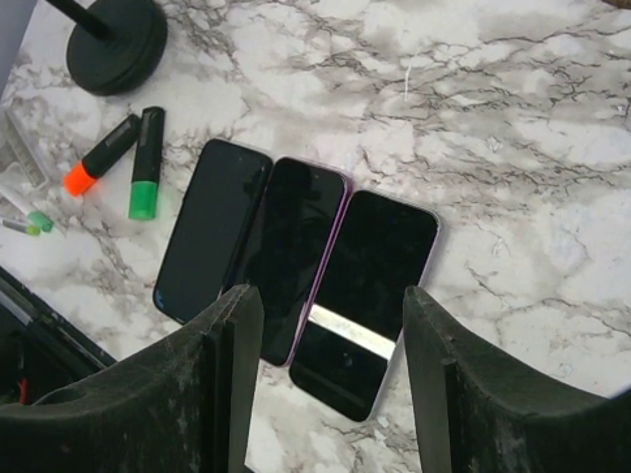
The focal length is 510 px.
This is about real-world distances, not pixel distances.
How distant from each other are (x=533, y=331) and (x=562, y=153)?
0.349ft

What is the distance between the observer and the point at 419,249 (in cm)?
32.1

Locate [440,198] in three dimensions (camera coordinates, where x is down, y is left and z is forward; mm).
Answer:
(-25, -81, 329)

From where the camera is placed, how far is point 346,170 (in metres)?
0.371

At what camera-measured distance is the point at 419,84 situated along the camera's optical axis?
13.76 inches

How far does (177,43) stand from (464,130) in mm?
304

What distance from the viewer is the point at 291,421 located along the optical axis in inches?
14.35

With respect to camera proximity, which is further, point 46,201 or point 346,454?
point 46,201

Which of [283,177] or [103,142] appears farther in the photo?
[103,142]

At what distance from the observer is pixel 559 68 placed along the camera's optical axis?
11.80 inches

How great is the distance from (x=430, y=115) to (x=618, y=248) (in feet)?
0.474

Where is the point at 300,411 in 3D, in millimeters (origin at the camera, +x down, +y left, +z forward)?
(123, 10, 362)

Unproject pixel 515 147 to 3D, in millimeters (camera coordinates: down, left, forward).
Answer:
(-55, -124, 307)

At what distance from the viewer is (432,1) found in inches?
13.91

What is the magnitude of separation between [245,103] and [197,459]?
37.7 centimetres

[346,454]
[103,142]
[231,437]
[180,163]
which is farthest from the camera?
[103,142]

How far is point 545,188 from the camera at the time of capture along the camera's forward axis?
11.59 inches

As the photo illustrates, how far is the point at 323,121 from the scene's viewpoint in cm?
38.7

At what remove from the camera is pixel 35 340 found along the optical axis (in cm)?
52.7

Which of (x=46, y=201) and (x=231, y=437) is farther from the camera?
(x=46, y=201)

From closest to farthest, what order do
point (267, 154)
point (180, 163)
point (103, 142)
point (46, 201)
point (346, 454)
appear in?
1. point (346, 454)
2. point (267, 154)
3. point (180, 163)
4. point (103, 142)
5. point (46, 201)

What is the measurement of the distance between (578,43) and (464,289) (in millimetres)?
165
